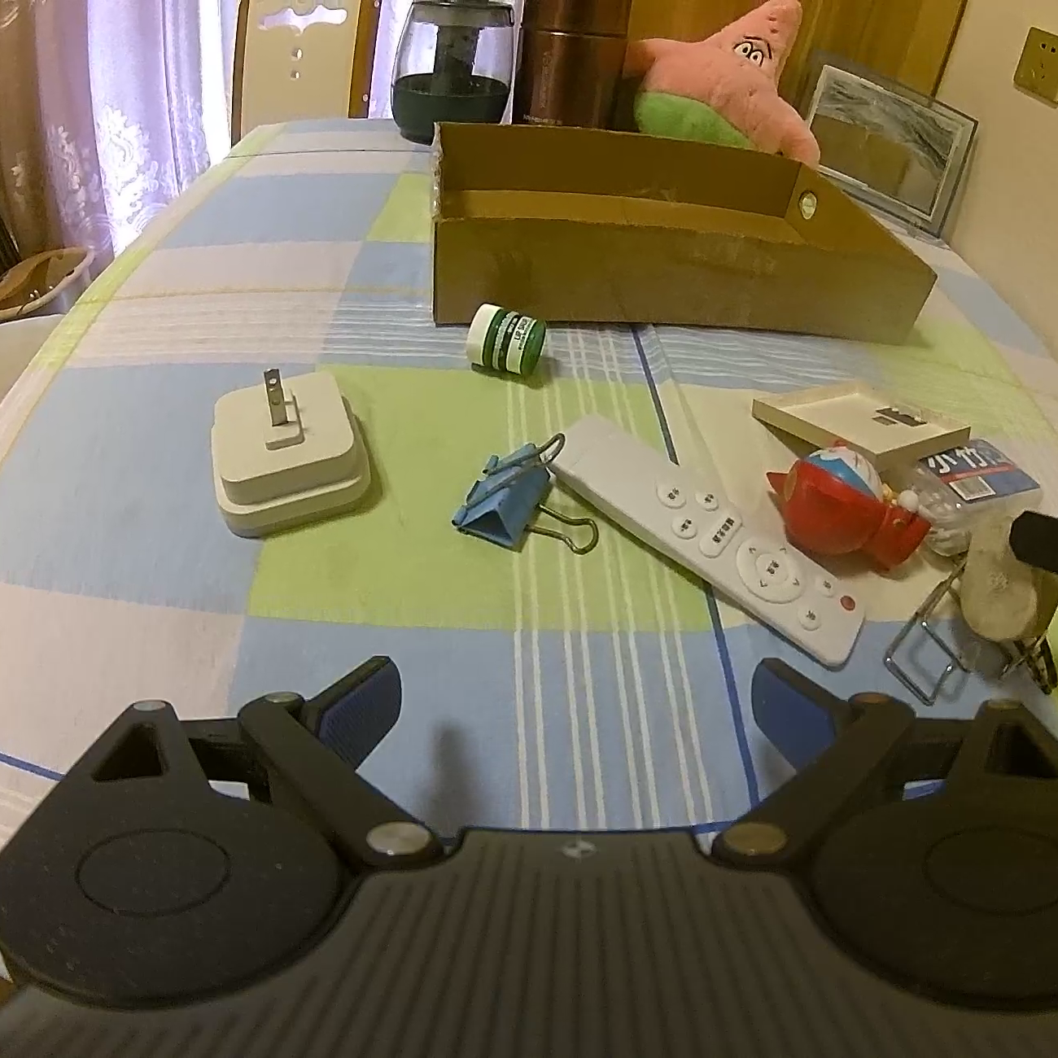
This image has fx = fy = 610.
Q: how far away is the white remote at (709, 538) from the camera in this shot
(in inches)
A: Around 9.0 inches
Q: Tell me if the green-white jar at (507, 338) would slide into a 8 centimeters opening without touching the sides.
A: Yes
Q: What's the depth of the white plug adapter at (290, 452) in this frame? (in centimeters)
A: Around 20.9 centimeters
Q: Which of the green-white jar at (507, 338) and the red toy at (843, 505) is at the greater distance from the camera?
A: The green-white jar
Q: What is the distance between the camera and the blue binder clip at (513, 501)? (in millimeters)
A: Around 230 millimeters
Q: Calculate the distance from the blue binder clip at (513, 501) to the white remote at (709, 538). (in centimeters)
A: Around 7.6 centimeters
